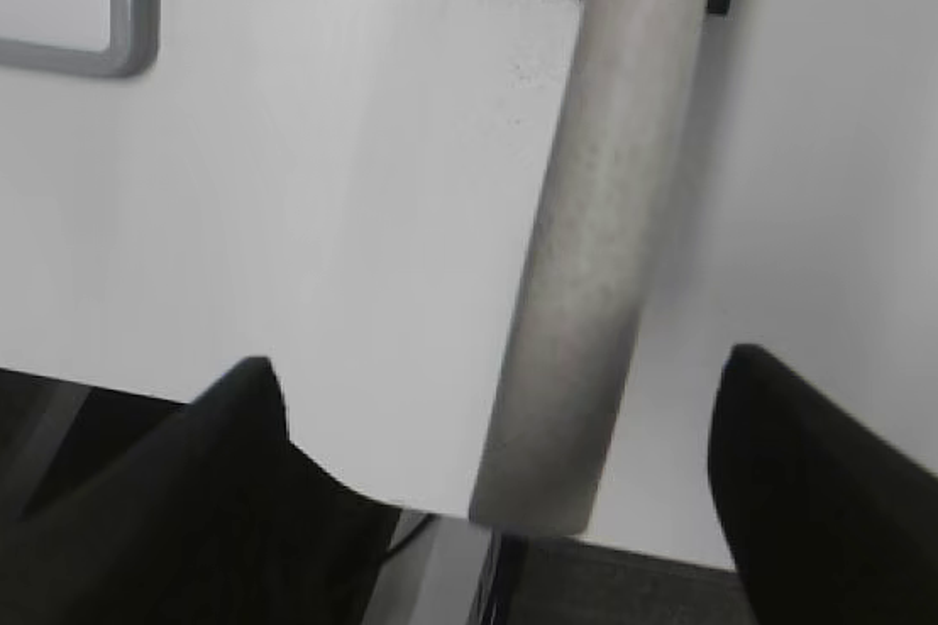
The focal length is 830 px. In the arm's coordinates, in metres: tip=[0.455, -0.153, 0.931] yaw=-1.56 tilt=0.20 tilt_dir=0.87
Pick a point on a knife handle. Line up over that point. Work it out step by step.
Knife handle: pixel (618, 209)
Going straight down, the gripper lands at: (506, 401)
Offset right in the picture ≈ 0.016 m
Offset up in the picture ≈ 0.031 m
Picture right, in the arm's axes = (cos(yaw), sin(yaw)) = (cos(-1.56), sin(-1.56)) = (0.011, -1.000)
Picture up, in the arm's axes = (-sin(yaw), cos(yaw)) = (1.000, 0.011)
Move = offset right · picture right + offset up · picture up = 0.016 · (0.011, -1.000) + 0.031 · (1.000, 0.011) = (0.031, -0.016) m
New position = tip + move = (0.455, -0.153) + (0.031, -0.016) = (0.486, -0.169) m
Distance to move = √(0.031² + (-0.016)²) = 0.035 m
Lined up already (within 0.02 m)? 0.035 ≥ 0.02, so no
